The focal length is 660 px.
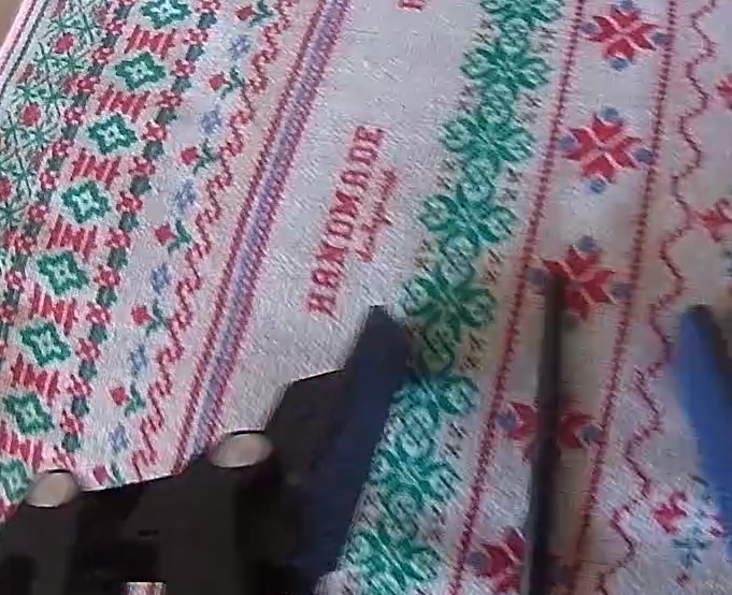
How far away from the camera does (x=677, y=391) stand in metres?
0.117

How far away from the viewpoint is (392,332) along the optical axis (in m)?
0.122

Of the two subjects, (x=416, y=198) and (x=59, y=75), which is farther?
(x=59, y=75)

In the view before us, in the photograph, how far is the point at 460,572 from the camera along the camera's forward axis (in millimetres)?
121

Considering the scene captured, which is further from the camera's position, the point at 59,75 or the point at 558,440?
the point at 59,75

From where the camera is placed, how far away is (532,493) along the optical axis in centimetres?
12.0

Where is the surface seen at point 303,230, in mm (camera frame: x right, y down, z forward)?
(-13, -14, 140)

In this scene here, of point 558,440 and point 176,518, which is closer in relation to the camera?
point 176,518

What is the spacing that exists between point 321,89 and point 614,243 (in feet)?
0.239

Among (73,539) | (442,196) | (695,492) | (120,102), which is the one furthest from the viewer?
(120,102)

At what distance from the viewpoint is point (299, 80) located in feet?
0.482

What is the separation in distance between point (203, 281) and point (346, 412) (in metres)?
0.062

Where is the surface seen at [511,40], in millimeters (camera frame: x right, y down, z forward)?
(31, -57, 136)

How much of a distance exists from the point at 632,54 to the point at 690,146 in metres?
0.025

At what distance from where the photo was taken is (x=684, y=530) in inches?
4.41

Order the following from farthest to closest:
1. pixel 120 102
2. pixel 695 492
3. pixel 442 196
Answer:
pixel 120 102 > pixel 442 196 > pixel 695 492

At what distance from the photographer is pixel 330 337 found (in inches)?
5.33

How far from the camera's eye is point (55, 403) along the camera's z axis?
0.149 metres

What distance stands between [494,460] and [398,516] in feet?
0.073

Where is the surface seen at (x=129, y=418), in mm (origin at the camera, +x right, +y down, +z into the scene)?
(-55, 29, 144)

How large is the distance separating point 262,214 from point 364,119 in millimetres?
30

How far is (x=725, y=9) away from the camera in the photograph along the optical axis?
0.125 meters
